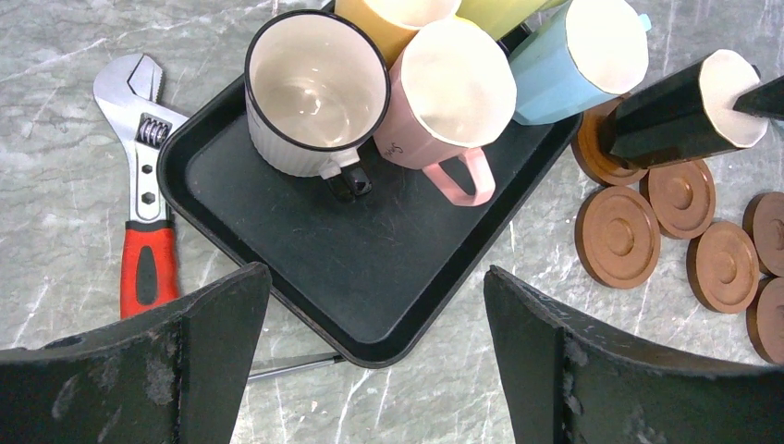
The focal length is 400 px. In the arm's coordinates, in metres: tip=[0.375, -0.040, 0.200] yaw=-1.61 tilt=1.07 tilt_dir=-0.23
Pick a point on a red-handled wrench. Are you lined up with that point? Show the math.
Red-handled wrench: pixel (126, 87)
Spot straight below the gripper: (309, 278)
Offset right in the picture ≈ -0.136 m
Offset up in the picture ≈ 0.133 m
Picture right, in the arm's axes = (cos(yaw), sin(yaw)) = (cos(-1.61), sin(-1.61)) = (-0.039, -0.999)
Picture up, in the arm's axes = (-sin(yaw), cos(yaw)) = (0.999, -0.039)
Move = offset right × picture right + offset up × picture up = -0.136 × (-0.039, -0.999) + 0.133 × (0.999, -0.039) = (0.138, 0.131) m
Goal = tip + move = (0.375, -0.040) + (0.138, 0.131) = (0.513, 0.091) m
Length of the move = √(0.138² + 0.131²) = 0.190 m
Lined up (within 0.02 m)? 0.190 ≥ 0.02, so no
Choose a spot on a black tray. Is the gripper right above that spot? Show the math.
Black tray: pixel (371, 259)
Spot straight below the gripper: (309, 278)
Offset right in the picture ≈ 0.051 m
Offset up in the picture ≈ 0.017 m
Picture right, in the arm's axes = (cos(yaw), sin(yaw)) = (cos(-1.61), sin(-1.61)) = (-0.039, -0.999)
Picture up, in the arm's axes = (-sin(yaw), cos(yaw)) = (0.999, -0.039)
Move = offset right × picture right + offset up × picture up = 0.051 × (-0.039, -0.999) + 0.017 × (0.999, -0.039) = (0.015, -0.052) m
Goal = tip + move = (0.375, -0.040) + (0.015, -0.052) = (0.390, -0.092) m
Length of the move = √(0.015² + (-0.052)²) = 0.054 m
Lined up (within 0.02 m)? 0.054 ≥ 0.02, so no
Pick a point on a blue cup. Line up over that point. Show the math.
Blue cup: pixel (578, 64)
Spot straight below the gripper: (309, 278)
Offset right in the picture ≈ 0.171 m
Offset up in the picture ≈ 0.154 m
Picture right, in the arm's axes = (cos(yaw), sin(yaw)) = (cos(-1.61), sin(-1.61)) = (-0.039, -0.999)
Picture up, in the arm's axes = (-sin(yaw), cos(yaw)) = (0.999, -0.039)
Move = offset right × picture right + offset up × picture up = 0.171 × (-0.039, -0.999) + 0.154 × (0.999, -0.039) = (0.147, -0.177) m
Goal = tip + move = (0.375, -0.040) + (0.147, -0.177) = (0.522, -0.217) m
Length of the move = √(0.147² + (-0.177)²) = 0.230 m
Lined up before moving (within 0.02 m)? 0.230 ≥ 0.02, so no
